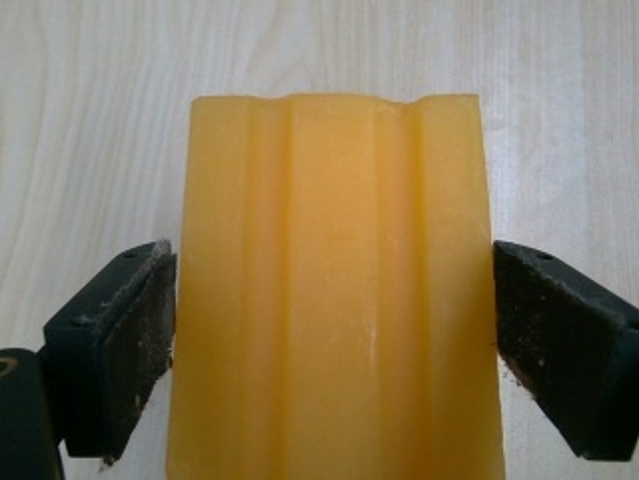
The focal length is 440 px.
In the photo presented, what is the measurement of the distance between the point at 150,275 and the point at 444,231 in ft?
0.21

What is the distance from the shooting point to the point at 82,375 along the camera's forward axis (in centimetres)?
6.3

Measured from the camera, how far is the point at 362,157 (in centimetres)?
10.2

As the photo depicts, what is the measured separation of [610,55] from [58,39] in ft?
0.86

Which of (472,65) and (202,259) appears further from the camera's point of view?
(472,65)

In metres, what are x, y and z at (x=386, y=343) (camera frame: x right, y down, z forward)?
(0.014, 0.022, 0.095)

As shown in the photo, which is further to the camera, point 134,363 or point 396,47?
point 396,47

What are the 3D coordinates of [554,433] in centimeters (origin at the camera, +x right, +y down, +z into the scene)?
(9.1, 7.5, 17.3)

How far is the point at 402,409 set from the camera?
92mm

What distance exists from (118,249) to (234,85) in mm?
92

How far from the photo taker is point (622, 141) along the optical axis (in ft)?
0.65

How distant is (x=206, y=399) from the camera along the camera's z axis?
0.301 feet

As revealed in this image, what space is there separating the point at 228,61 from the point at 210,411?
0.549ft

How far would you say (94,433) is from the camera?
0.07 meters

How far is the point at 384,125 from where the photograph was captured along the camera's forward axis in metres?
0.10

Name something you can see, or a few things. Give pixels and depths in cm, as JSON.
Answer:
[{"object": "block", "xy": [338, 249], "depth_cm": 9.7}]

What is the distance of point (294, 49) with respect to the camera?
0.20 metres

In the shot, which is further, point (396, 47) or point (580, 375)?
point (396, 47)
